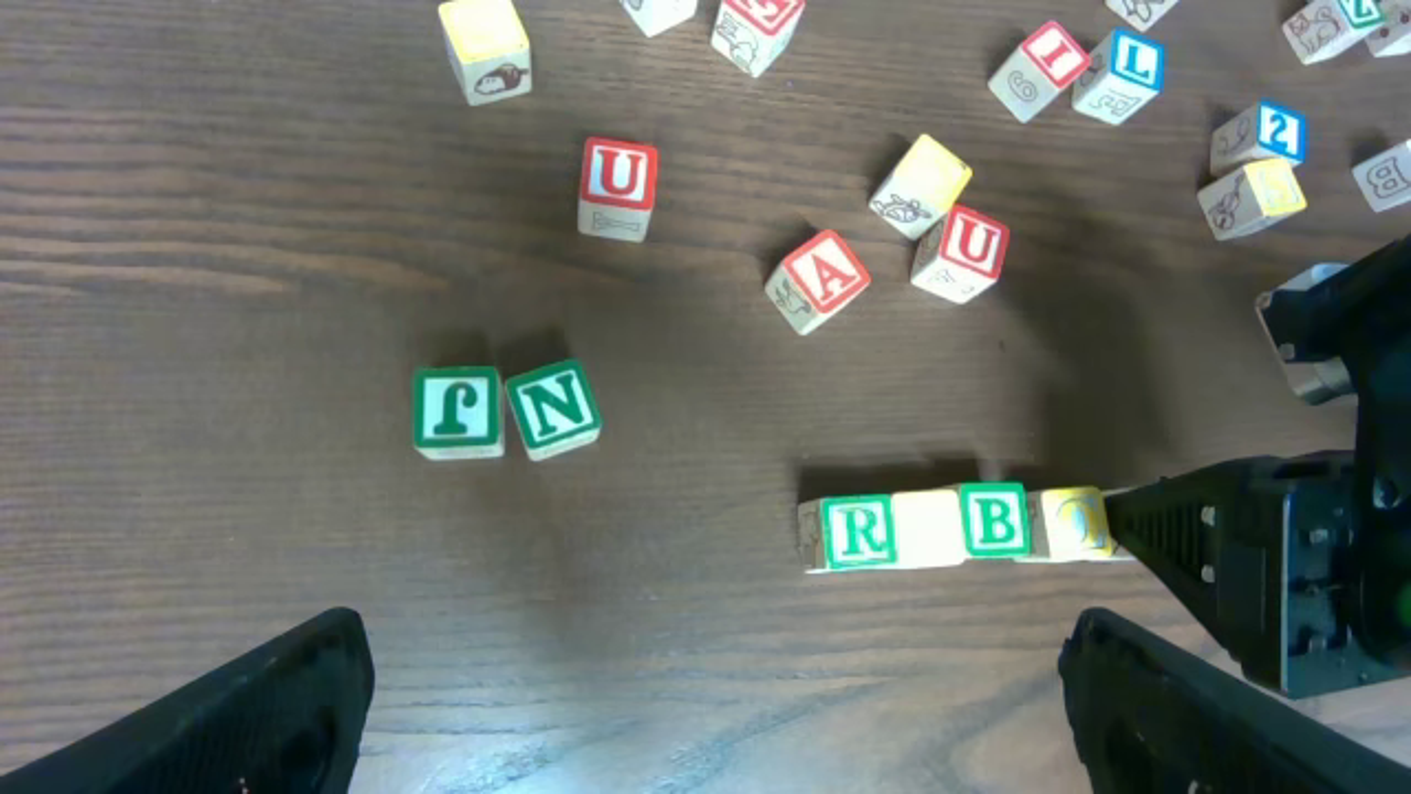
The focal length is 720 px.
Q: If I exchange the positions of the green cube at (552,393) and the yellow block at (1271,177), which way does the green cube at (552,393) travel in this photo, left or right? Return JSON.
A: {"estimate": "right"}
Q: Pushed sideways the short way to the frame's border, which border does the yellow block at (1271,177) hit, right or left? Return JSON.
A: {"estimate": "right"}
